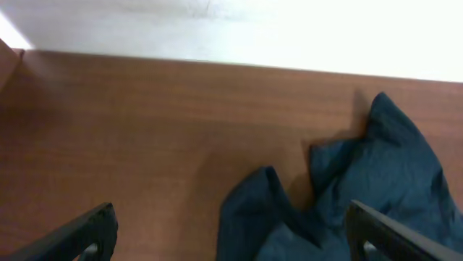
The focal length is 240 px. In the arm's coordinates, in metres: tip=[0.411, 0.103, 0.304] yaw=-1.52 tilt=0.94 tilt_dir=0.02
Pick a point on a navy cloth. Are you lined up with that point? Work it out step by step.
Navy cloth: at (378, 170)
Spot straight below the gripper: (223, 243)
Gap right in the image: about 0.267 m
Gap up in the image: about 0.119 m
Image right, in the arm's axes = (cos(yaw), sin(yaw)) = (cos(-1.52), sin(-1.52)) = (0.051, -0.999)
Image up, in the arm's axes = (-sin(yaw), cos(yaw)) = (0.999, 0.051)
Move = gap right * image right + gap up * image up = 0.267 * (0.051, -0.999) + 0.119 * (0.999, 0.051) = (0.132, -0.261) m
New position = tip + move = (0.411, 0.103) + (0.132, -0.261) = (0.543, -0.158) m
Length of the move = sqrt(0.132^2 + (-0.261)^2) = 0.292 m
Lined up (within 0.02 m)? 0.292 >= 0.02, so no
